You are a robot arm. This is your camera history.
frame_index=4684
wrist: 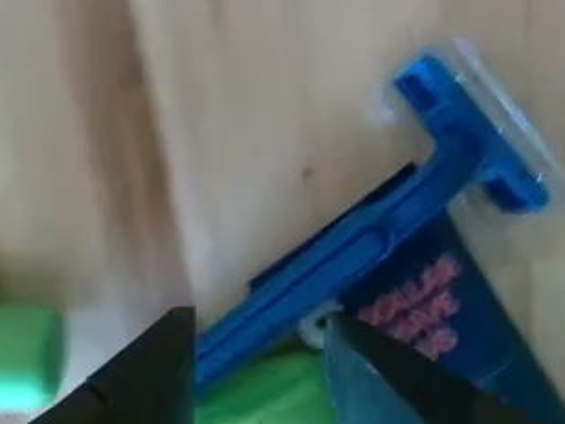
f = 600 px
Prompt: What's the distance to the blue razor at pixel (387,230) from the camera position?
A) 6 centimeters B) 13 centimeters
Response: B

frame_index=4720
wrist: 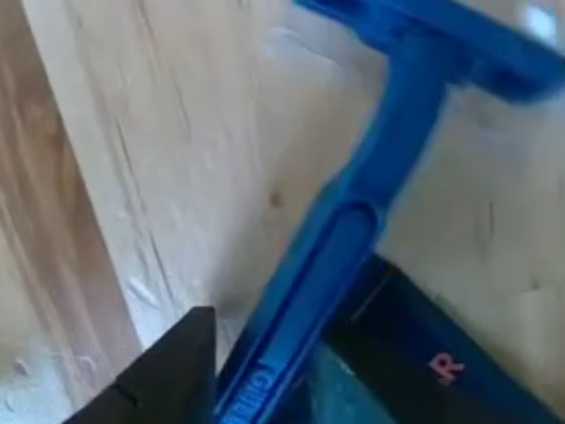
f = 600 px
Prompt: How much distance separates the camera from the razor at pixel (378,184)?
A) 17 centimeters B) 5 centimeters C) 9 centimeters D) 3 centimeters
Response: C

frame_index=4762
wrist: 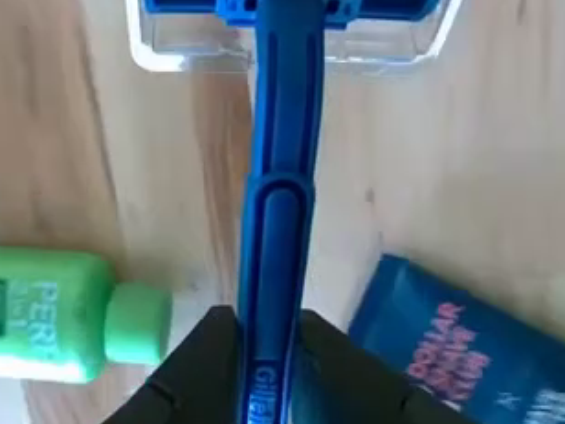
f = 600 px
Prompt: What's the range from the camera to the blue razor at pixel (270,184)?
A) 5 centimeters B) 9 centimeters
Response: B

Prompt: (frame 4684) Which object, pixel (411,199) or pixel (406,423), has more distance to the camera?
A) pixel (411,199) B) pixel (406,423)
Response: A

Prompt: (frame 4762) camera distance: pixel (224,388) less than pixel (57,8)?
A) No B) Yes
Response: B

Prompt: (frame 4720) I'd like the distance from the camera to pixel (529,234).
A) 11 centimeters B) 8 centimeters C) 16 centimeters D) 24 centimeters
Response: A

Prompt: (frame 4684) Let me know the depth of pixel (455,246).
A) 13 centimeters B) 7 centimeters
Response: A

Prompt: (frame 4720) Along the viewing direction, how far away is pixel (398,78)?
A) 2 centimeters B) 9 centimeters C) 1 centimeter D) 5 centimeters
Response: B

